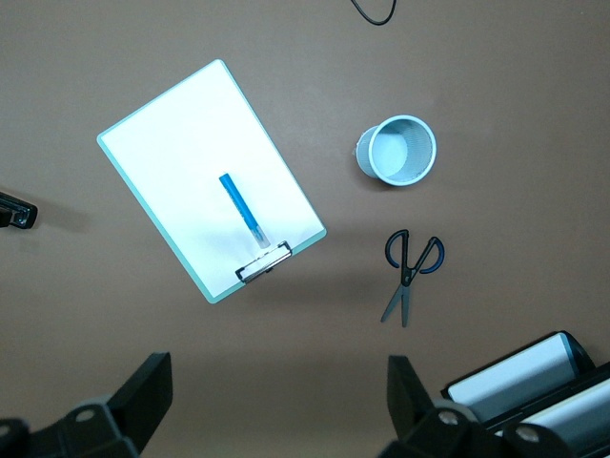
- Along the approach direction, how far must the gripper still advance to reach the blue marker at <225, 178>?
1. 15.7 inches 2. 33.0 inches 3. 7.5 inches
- 1. 15.7 inches
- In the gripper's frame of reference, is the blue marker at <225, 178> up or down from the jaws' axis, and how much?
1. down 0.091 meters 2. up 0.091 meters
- 2. up 0.091 meters
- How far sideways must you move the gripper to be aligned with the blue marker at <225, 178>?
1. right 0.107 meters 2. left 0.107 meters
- 2. left 0.107 meters
